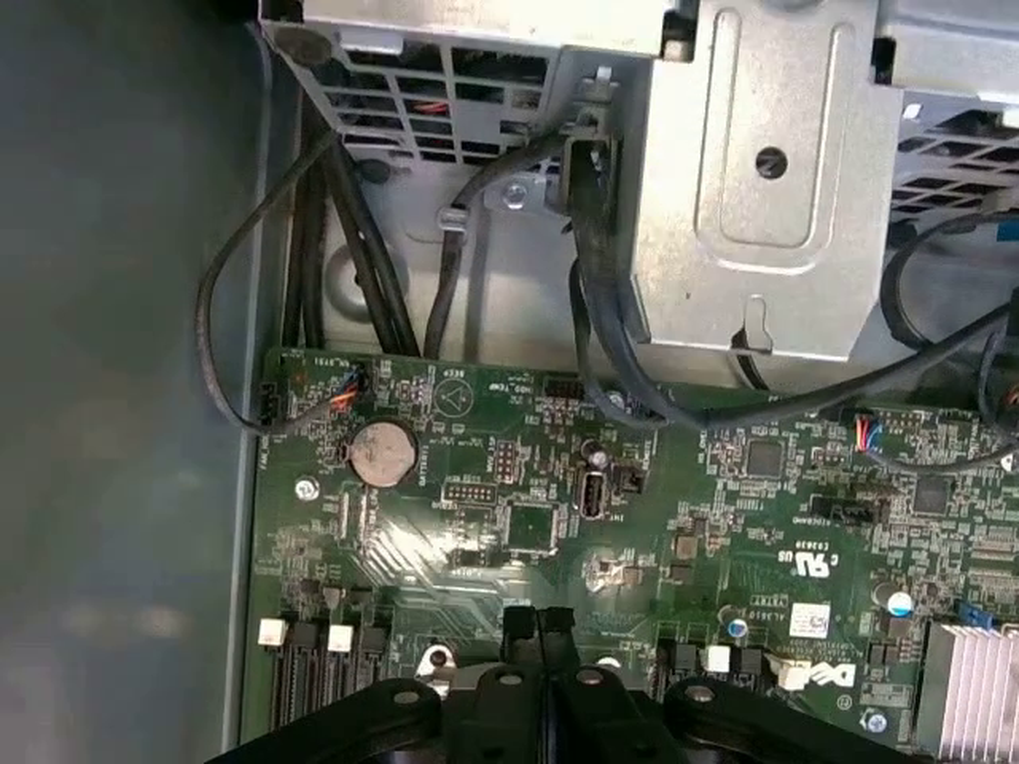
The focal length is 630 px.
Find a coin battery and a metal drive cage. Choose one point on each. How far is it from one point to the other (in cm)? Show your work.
Coin battery: pixel (384, 451), depth ≈ 19.5 cm
Metal drive cage: pixel (765, 191), depth ≈ 11.7 cm
Difference in the image plane ≈ 10.2 cm
Depth difference = 19.5 − 11.7 = 7.8 cm
Distance = √(difference in the image plane² + depth difference²) = √(10.2² + 7.8²) = 12.8 cm
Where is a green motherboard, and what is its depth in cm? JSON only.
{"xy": [480, 527], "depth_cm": 20.3}
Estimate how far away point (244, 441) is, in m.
0.192
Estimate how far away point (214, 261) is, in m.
0.157
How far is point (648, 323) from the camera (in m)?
0.118
